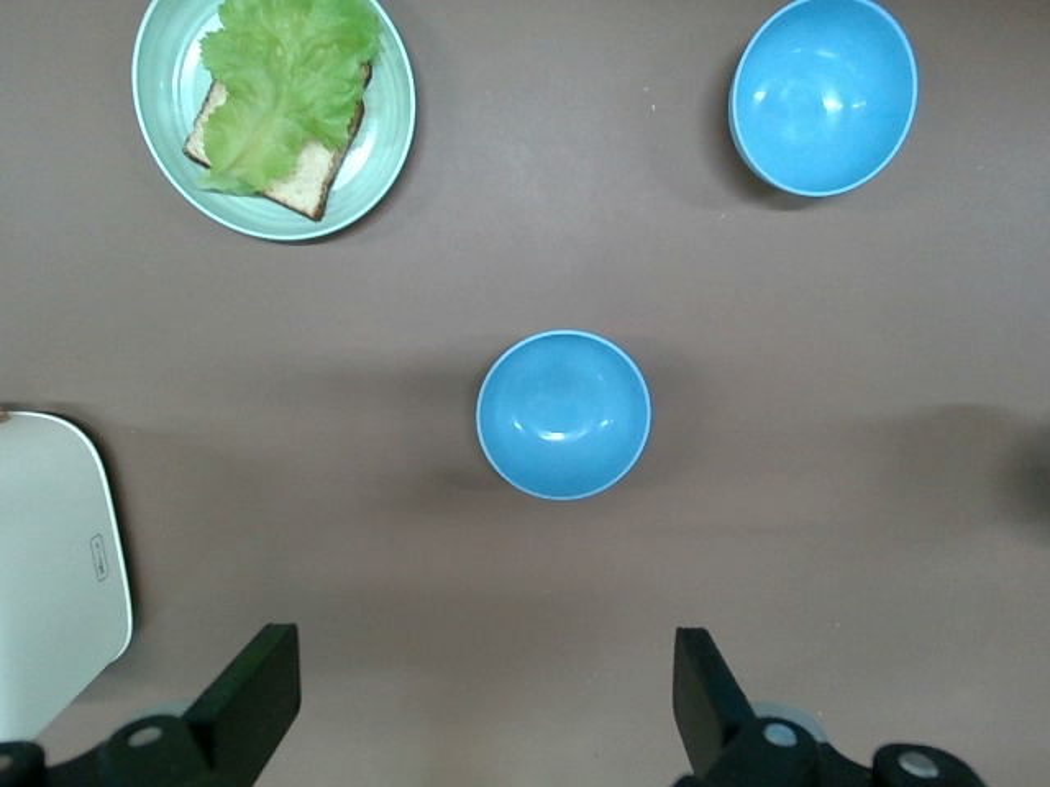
Prompt: Stitching this image onto the left end of a panorama, would the green bowl at (x=169, y=74) sit nearer the stitch line than the far edge?
Response: no

Prompt: Suppose the planner flips the frame vertically. Which side, left or right, holds the green bowl at (x=169, y=74)?
Response: left

